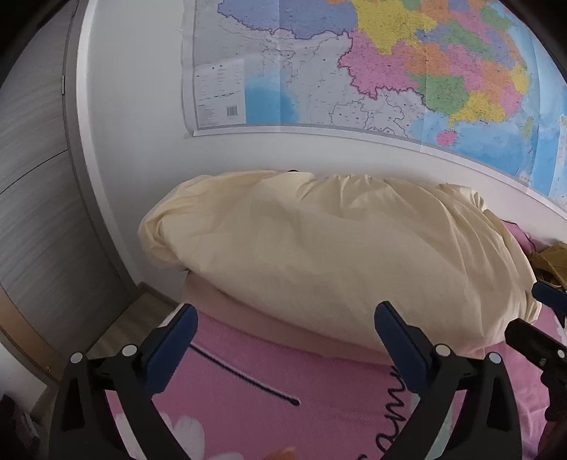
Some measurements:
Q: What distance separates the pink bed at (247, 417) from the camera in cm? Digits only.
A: 13.1
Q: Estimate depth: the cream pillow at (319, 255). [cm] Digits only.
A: 15.5
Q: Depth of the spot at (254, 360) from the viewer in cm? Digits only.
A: 17.5
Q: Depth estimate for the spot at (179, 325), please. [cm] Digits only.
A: 8.6
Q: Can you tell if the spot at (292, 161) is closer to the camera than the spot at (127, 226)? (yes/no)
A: yes
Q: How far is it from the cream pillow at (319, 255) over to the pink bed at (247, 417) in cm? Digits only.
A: 14.2
